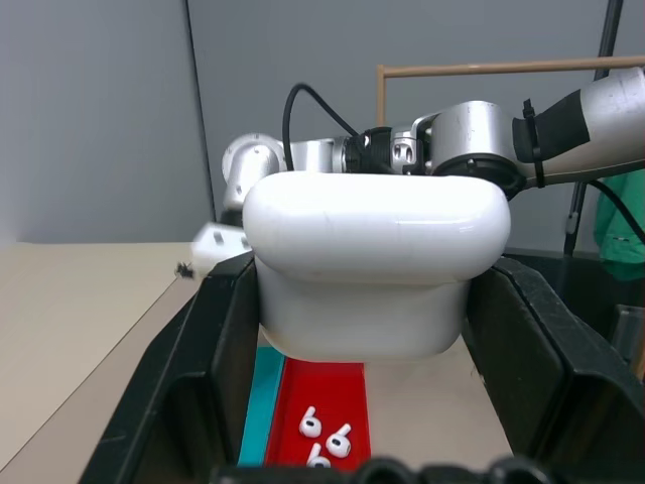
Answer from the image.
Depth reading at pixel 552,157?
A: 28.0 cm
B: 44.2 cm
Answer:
A
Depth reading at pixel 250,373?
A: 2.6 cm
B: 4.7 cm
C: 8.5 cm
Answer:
C
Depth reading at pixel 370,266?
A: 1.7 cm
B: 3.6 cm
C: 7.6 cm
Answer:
C
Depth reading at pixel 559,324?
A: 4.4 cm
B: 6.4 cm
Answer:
B
